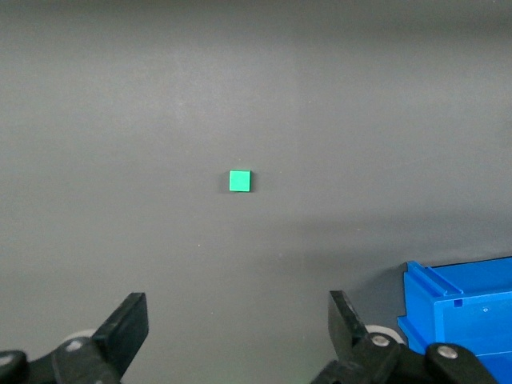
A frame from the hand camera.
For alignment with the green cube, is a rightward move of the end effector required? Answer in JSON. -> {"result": false}
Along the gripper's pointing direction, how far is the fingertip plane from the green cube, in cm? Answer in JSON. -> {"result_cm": 39.5}
